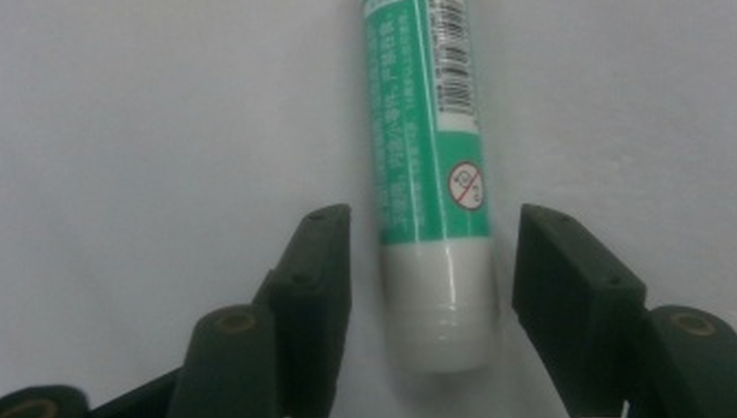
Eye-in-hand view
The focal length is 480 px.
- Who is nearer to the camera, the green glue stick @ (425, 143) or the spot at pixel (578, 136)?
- the green glue stick @ (425, 143)
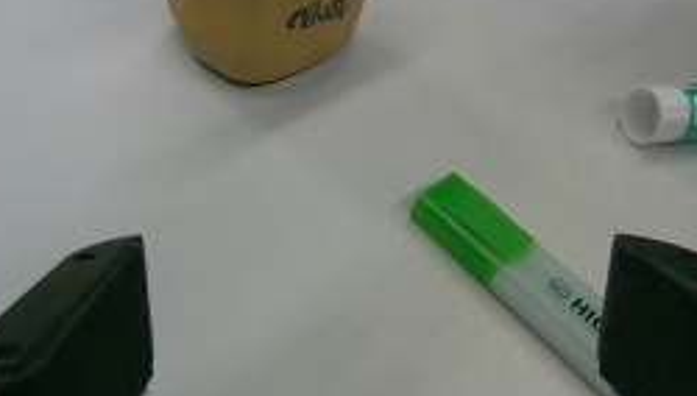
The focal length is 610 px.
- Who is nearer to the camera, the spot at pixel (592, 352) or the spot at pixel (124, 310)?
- the spot at pixel (124, 310)
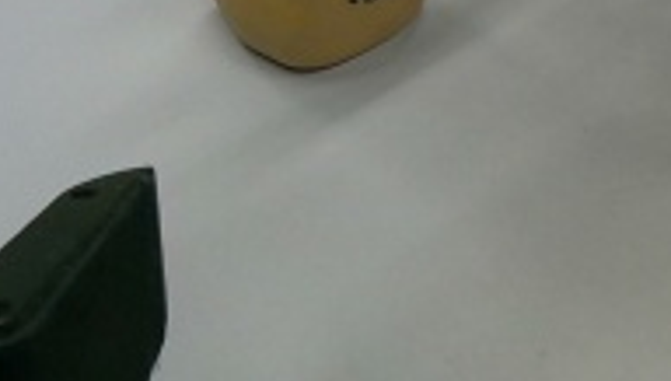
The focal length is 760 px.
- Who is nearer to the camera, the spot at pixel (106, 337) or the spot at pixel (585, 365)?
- the spot at pixel (106, 337)
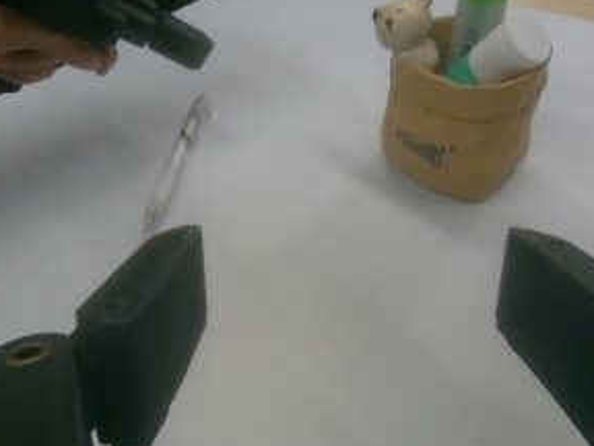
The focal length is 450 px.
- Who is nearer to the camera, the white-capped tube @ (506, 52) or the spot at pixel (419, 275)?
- the white-capped tube @ (506, 52)
